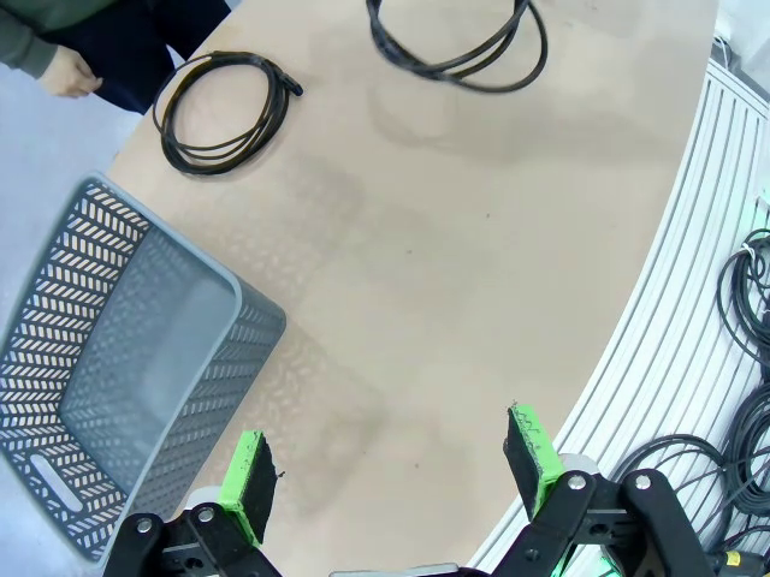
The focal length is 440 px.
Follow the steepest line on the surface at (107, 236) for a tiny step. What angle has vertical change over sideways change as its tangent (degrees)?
87
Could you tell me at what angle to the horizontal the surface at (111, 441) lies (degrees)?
1
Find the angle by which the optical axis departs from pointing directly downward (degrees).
10
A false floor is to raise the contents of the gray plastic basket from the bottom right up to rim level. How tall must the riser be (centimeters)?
11.5
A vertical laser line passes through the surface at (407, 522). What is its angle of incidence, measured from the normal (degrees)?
0
